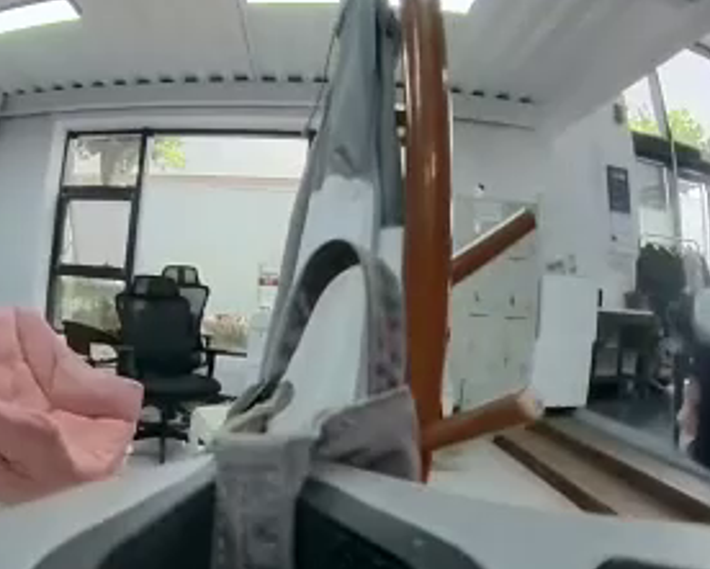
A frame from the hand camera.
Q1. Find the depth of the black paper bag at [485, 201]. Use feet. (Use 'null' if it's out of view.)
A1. null

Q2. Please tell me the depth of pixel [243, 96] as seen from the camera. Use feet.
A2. The camera is 9.7 feet from pixel [243, 96].

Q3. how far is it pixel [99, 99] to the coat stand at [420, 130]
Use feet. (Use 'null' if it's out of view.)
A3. I'd say 12.1 feet.

